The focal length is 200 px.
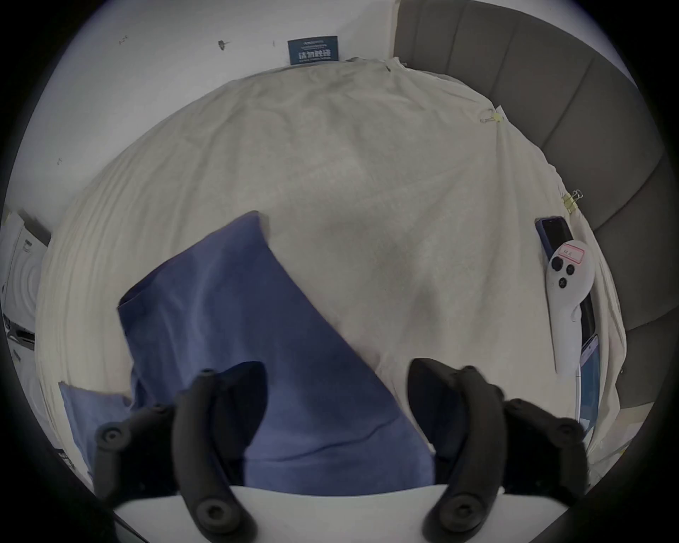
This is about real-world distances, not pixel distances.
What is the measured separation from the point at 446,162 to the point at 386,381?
0.22 meters

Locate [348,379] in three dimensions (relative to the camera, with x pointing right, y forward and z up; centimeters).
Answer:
(0.5, 11.5, -6.8)

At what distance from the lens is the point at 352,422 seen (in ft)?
0.34

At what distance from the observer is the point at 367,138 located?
0.640ft

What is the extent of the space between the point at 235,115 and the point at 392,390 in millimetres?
445

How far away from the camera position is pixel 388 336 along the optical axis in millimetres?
123

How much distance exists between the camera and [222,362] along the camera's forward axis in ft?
0.41

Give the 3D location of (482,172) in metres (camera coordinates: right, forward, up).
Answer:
(0.160, 0.170, 0.112)

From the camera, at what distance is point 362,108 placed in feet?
0.74

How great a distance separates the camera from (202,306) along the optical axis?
0.13 m

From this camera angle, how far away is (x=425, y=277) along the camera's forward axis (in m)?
0.13

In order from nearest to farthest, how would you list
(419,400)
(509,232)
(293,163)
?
(419,400) < (509,232) < (293,163)

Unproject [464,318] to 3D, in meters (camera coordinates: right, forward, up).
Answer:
(0.089, 0.123, -0.033)

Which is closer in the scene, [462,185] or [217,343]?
[217,343]

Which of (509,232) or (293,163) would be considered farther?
(293,163)

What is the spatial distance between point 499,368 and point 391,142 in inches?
9.47

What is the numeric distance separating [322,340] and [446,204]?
0.15 metres

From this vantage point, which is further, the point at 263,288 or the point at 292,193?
the point at 292,193

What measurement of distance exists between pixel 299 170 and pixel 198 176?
0.461 ft

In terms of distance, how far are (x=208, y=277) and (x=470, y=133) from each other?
36.0 cm

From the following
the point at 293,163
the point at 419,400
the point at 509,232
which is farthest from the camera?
the point at 293,163

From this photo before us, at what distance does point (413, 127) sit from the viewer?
20.4cm

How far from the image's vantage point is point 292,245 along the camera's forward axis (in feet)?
0.49
